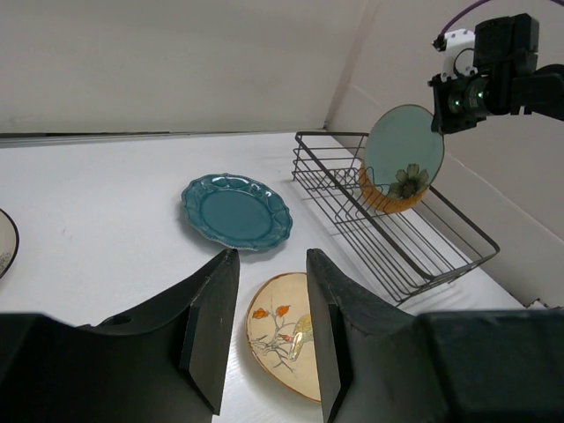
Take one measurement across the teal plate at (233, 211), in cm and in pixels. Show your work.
Actual span ≈ 20.1 cm
Opposite edges: (184, 190), (289, 232)
Span in pixels = √((289 - 184)² + (232 - 190)²) = 113 px
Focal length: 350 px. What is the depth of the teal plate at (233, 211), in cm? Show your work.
Distance = focal length · actual span / span in pixels = 350 · 20.1 / 113 = 62.3 cm
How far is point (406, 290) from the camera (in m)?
0.641
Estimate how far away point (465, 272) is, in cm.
67.7
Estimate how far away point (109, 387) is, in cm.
4.9
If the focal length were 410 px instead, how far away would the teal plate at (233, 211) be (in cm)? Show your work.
Distance = focal length · actual span / span in pixels = 410 · 20.1 / 113 = 72.9 cm
